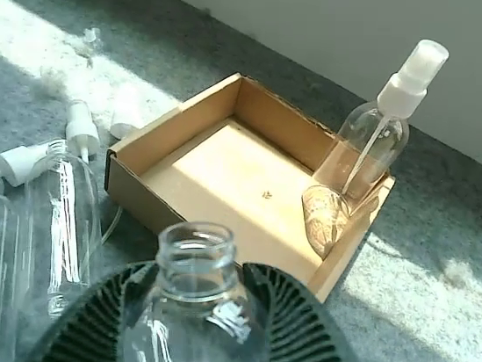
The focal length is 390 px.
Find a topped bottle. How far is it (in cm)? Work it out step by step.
Position in the image: (371, 137)
Endpoints: (332, 189), (441, 46)
Size in the image = √((441 - 332)² + (189 - 46)²) = 180 px
Actual size ≈ 12.0 cm
Distance = focal length × actual size / size in the image = 390 × 12.0 / 180 = 26.0 cm
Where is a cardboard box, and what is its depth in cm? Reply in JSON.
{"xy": [231, 158], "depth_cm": 32.5}
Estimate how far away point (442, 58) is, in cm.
21.5
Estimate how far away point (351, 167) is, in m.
0.27
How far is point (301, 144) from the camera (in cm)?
33.5
